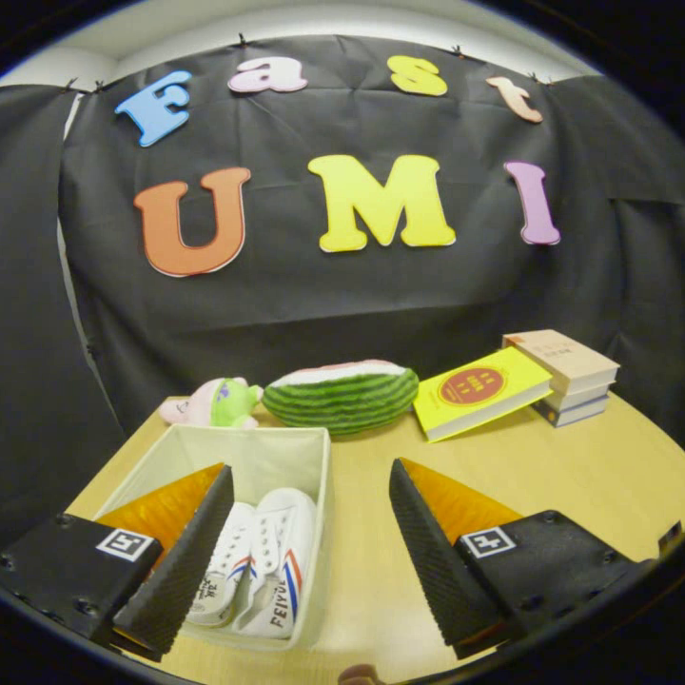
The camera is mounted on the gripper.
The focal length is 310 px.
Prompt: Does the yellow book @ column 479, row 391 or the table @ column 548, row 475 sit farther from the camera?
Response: The more distant is the yellow book.

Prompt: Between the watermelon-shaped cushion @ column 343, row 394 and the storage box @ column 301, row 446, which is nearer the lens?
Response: The storage box is nearer.

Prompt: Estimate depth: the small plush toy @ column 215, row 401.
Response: Approximately 54.4 cm.

